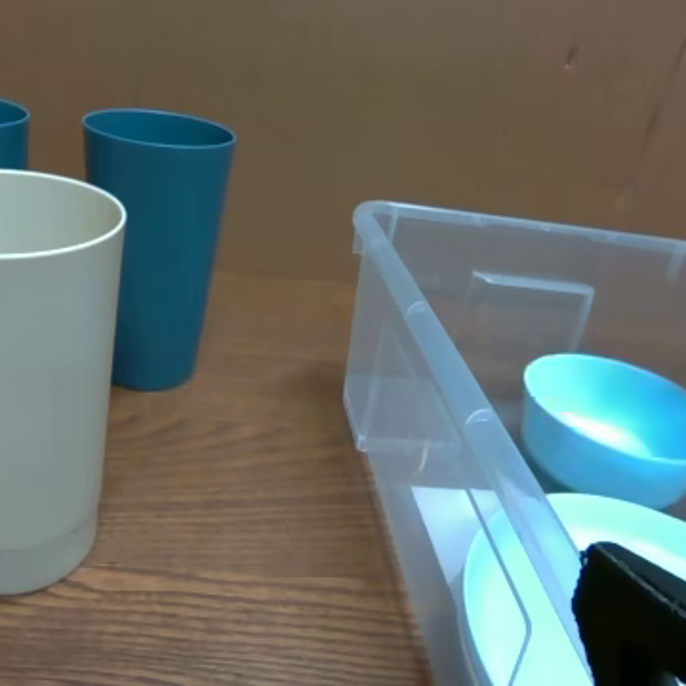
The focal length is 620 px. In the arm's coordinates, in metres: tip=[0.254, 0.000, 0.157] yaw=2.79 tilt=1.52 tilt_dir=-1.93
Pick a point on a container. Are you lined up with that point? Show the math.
Container: at (431, 382)
Going straight down, the gripper lands: below the image
Offset right in the image ~ 0.068 m
Offset up in the image ~ 0.139 m
Image right, in the arm's axes = (cos(yaw), sin(yaw)) = (cos(2.79), sin(2.79)) = (-0.939, 0.344)
Image up, in the arm's axes = (-sin(yaw), cos(yaw)) = (-0.344, -0.939)
Move = offset right * image right + offset up * image up = 0.068 * (-0.939, 0.344) + 0.139 * (-0.344, -0.939) = (-0.112, -0.107) m
Goal = tip + move = (0.254, 0.000) + (-0.112, -0.107) = (0.142, -0.107) m
Distance to move = sqrt((-0.112)**2 + (-0.107)**2) = 0.155 m
Lined up (within 0.02 m)? 0.155 >= 0.02, so no
